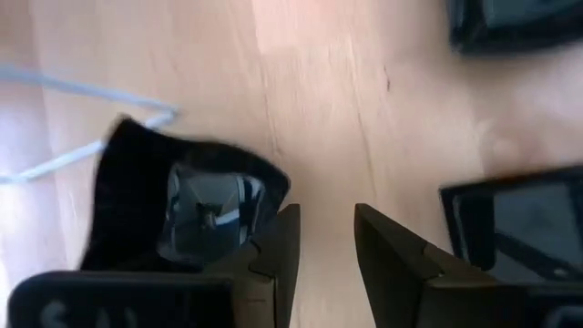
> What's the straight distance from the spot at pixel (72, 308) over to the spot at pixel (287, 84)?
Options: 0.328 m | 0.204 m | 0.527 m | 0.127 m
0.127 m
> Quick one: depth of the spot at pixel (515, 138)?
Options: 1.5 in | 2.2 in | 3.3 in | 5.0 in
5.0 in
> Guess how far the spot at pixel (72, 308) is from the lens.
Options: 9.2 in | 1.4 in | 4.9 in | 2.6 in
1.4 in
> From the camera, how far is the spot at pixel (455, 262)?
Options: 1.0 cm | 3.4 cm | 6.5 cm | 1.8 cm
6.5 cm
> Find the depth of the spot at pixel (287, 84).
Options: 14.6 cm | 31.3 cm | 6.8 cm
14.6 cm
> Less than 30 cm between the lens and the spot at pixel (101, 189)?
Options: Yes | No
Yes
